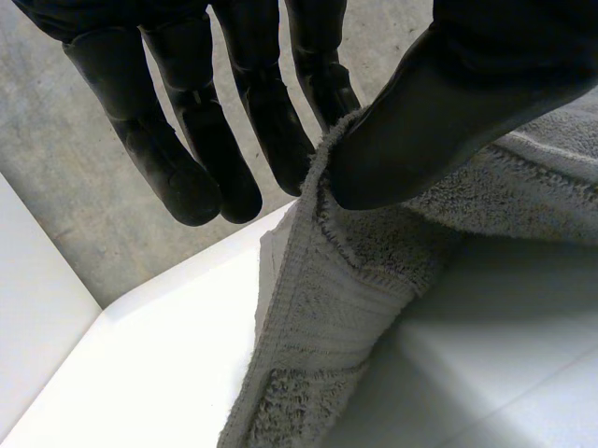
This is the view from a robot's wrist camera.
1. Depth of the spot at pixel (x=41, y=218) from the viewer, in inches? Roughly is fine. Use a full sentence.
From where the picture was taken, the spot at pixel (x=41, y=218) is about 23 in away.
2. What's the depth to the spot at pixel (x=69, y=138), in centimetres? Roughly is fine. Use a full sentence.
Seen from the camera, the spot at pixel (x=69, y=138) lies at a depth of 56 cm.
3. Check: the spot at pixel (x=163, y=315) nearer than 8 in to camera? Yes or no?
no
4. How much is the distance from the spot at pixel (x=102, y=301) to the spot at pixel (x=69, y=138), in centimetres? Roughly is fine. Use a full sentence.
The distance separating the spot at pixel (x=102, y=301) and the spot at pixel (x=69, y=138) is roughly 27 cm.
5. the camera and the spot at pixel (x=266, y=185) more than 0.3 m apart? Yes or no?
yes
